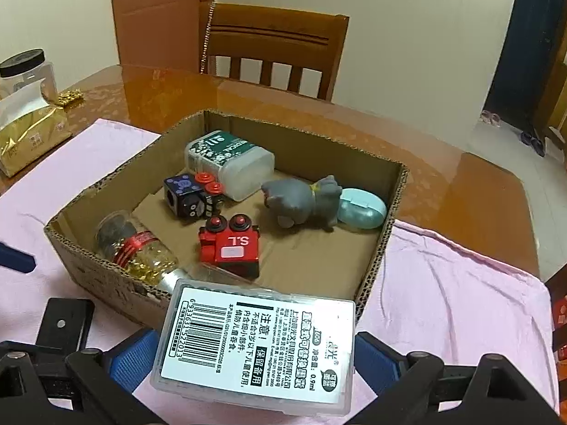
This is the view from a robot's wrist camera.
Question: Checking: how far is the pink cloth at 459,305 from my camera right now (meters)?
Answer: 0.29

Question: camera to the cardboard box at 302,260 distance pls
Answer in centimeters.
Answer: 31

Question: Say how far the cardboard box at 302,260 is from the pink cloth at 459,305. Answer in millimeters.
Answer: 166

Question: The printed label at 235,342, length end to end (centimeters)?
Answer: 7

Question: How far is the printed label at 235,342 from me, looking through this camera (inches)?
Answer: 5

